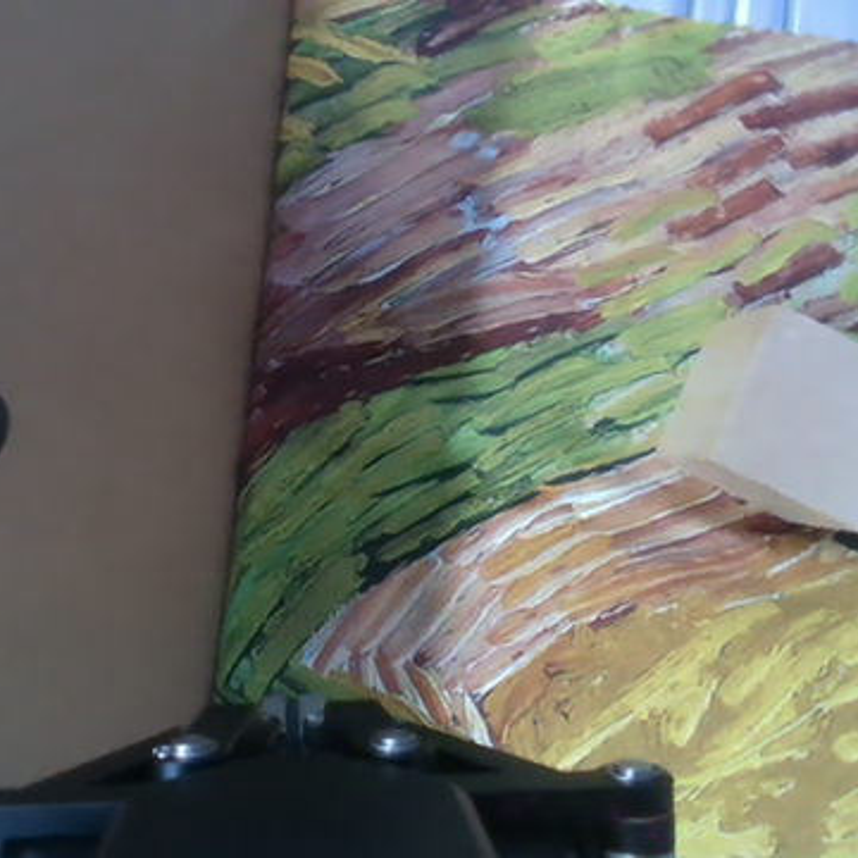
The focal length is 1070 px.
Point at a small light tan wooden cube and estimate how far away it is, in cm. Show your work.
Location: (790, 425)
Edge pixels: (752, 504), (833, 332)
Apparent span = sqrt((833 - 752)**2 + (504 - 332)**2) = 190 px
Real span ~ 6.7 cm
Distance = focal length * real span / apparent span = 1070 * 6.7 / 190 = 37.7 cm
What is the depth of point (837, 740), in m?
0.422
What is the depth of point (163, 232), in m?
0.365
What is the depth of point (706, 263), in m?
0.430
